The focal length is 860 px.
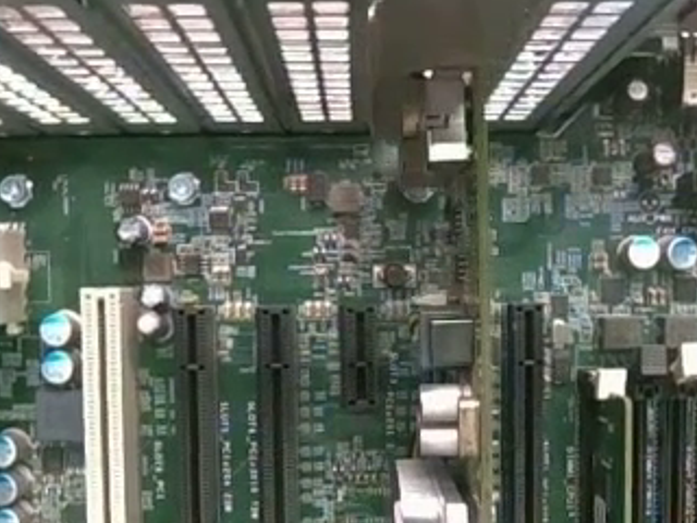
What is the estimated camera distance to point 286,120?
0.678ft

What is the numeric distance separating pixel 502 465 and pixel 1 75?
142 millimetres

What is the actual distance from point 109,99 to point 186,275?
0.170 feet

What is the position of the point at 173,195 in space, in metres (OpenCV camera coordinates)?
(-0.044, -0.016, 0.219)

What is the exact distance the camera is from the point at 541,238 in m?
0.218

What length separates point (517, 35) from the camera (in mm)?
141

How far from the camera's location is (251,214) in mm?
219

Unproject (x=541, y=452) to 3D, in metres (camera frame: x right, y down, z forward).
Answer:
(0.049, 0.048, 0.211)

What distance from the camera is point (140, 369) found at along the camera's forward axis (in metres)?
0.216

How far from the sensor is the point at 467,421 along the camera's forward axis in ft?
0.521

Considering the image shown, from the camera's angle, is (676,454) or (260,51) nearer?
(260,51)

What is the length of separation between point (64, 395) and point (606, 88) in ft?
0.506

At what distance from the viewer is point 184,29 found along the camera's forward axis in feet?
0.453

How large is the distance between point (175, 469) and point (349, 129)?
96 millimetres

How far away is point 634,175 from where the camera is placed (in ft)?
0.717

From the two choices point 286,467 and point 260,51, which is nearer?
point 260,51

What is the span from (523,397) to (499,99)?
0.074 metres

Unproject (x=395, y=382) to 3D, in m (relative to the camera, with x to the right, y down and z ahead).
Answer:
(0.012, 0.031, 0.217)

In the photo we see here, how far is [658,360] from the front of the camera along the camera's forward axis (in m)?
0.198

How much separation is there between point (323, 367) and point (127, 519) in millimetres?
61
